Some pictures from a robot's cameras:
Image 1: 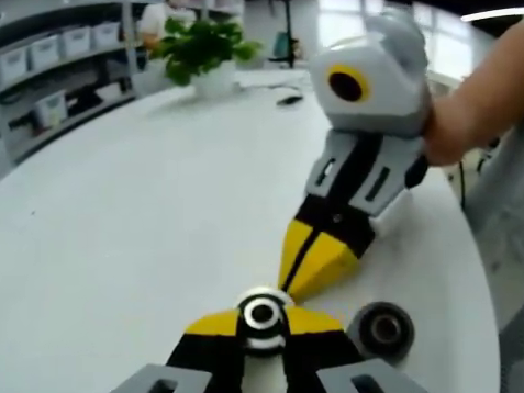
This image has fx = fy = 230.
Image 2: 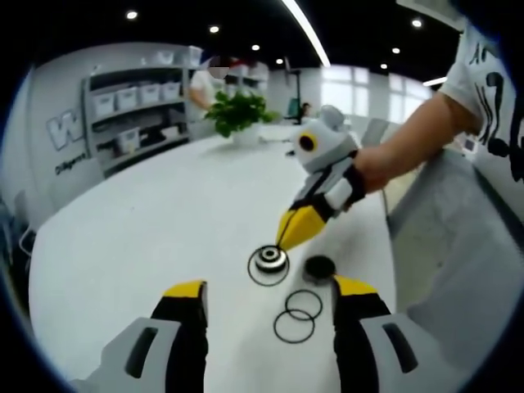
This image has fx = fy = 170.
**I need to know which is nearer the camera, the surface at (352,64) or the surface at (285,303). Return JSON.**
{"value": "surface at (285,303)"}

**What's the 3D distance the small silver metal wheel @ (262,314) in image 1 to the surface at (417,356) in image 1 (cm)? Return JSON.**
{"value_cm": 10.6}

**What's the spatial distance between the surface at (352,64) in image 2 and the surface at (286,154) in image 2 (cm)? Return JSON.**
{"value_cm": 484.6}

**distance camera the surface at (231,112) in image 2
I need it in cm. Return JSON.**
{"value_cm": 72.7}

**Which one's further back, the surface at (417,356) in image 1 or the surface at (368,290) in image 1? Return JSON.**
{"value": "surface at (368,290) in image 1"}

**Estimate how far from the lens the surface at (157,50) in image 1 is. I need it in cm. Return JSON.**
{"value_cm": 56.4}

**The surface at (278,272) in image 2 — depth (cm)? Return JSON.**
{"value_cm": 21.8}

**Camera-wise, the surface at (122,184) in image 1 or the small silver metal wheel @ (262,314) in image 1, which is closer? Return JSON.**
{"value": "small silver metal wheel @ (262,314) in image 1"}

